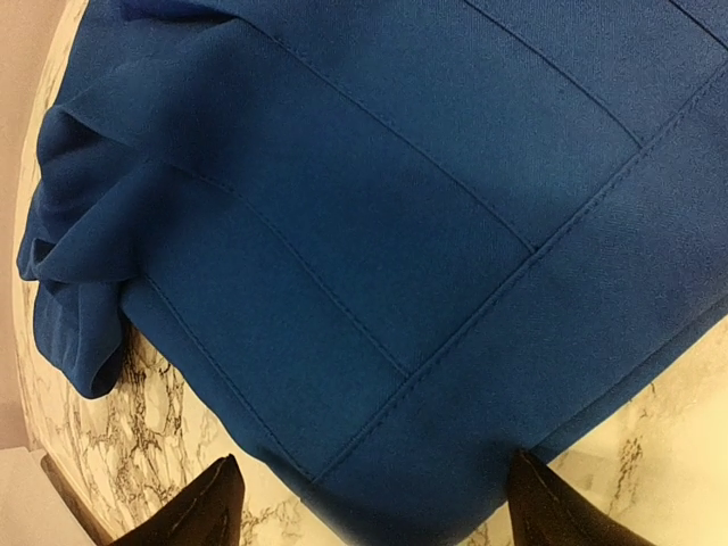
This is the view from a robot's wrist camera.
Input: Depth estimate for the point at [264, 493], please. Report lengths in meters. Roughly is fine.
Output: 0.14
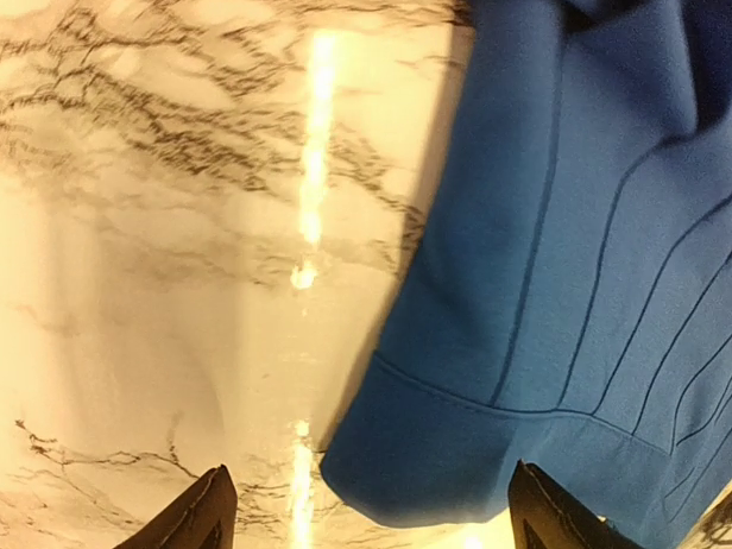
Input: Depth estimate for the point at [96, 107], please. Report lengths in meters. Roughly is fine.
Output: 0.08
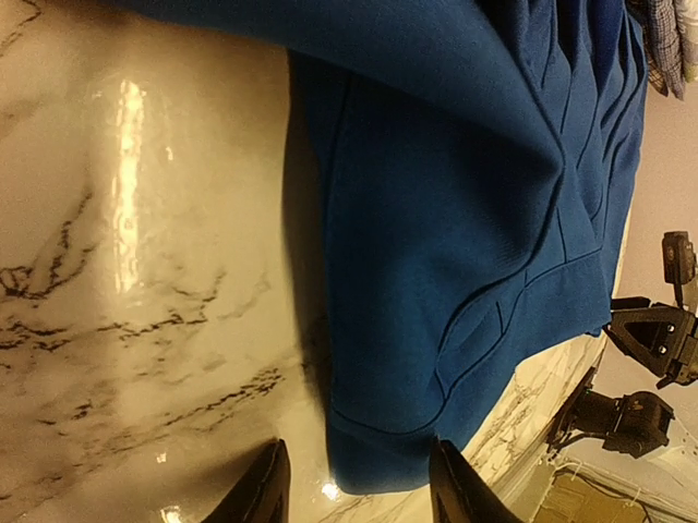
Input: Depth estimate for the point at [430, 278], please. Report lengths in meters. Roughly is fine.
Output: 0.09
